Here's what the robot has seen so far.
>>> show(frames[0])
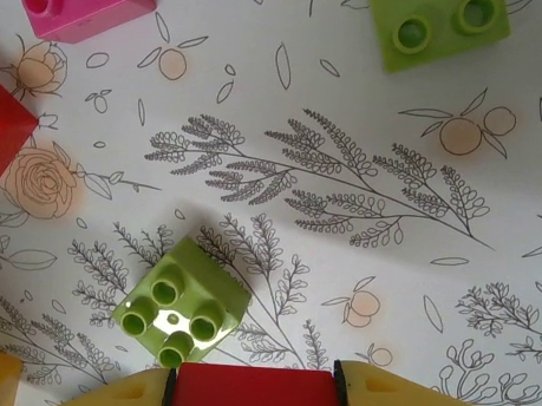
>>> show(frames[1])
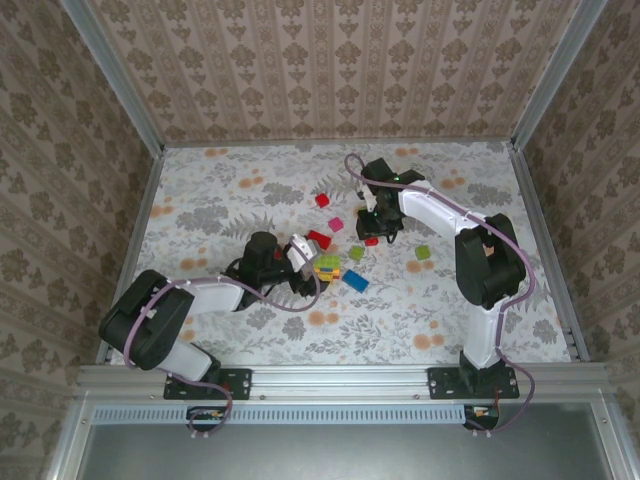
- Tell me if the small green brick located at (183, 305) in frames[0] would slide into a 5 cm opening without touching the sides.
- Yes
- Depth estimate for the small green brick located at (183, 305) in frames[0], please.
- 14.3 cm
